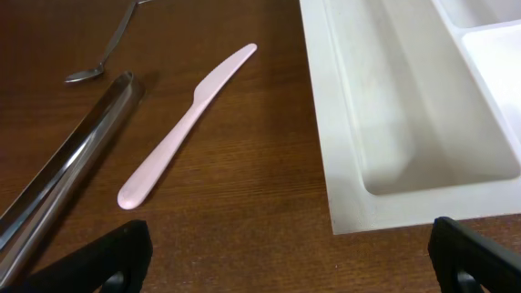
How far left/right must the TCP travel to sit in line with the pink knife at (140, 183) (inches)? 4.4 inches to the left
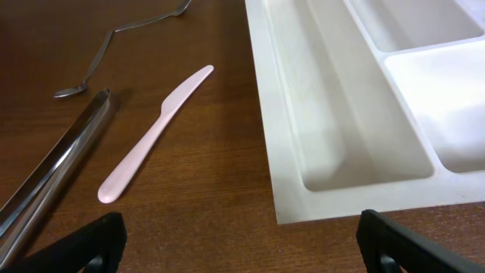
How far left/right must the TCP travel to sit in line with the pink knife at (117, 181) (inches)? 4.4 inches to the left
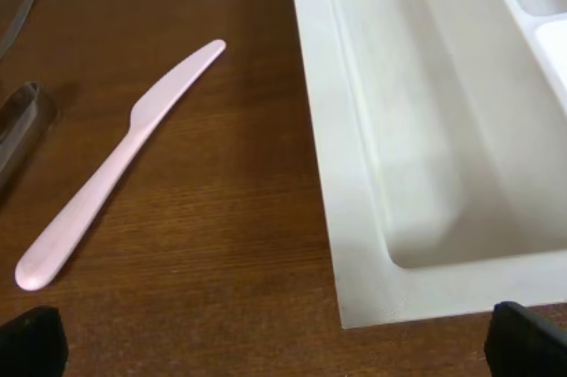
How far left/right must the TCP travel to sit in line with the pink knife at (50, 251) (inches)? 4.4 inches to the left
